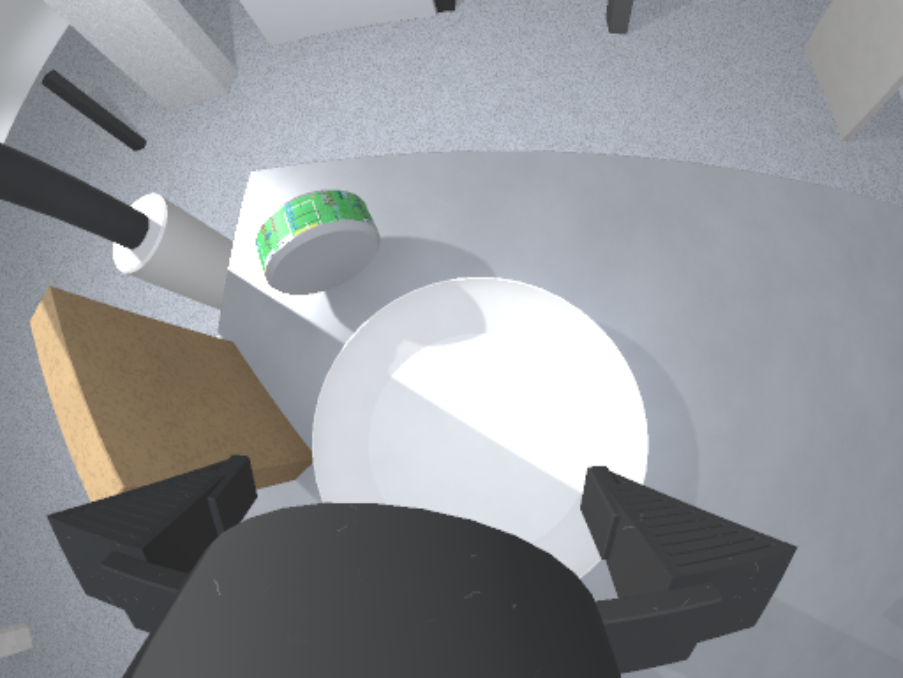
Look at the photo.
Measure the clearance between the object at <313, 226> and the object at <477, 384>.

4.2 centimetres

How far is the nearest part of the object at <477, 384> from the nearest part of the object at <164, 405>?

1.1 centimetres

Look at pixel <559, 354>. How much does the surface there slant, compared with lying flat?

28 deg

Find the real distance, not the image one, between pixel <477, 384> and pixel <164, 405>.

19.6 centimetres

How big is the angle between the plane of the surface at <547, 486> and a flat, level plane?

0 deg

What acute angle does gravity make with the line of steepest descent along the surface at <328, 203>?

52 deg

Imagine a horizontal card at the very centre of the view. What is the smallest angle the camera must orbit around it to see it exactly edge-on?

77 deg

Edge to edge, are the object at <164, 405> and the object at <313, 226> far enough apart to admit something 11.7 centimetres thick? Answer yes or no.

no

